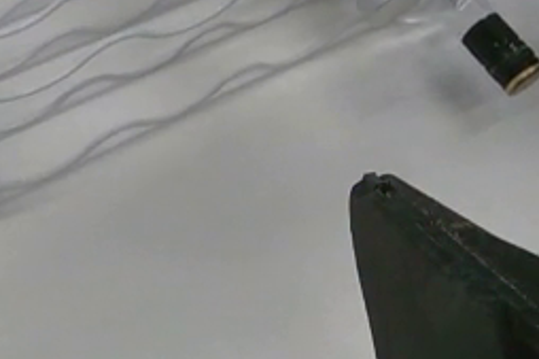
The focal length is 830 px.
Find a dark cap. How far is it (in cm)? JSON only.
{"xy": [503, 56], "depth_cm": 51.4}
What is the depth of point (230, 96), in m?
0.55
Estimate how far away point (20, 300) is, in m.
0.48
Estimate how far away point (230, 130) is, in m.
0.54
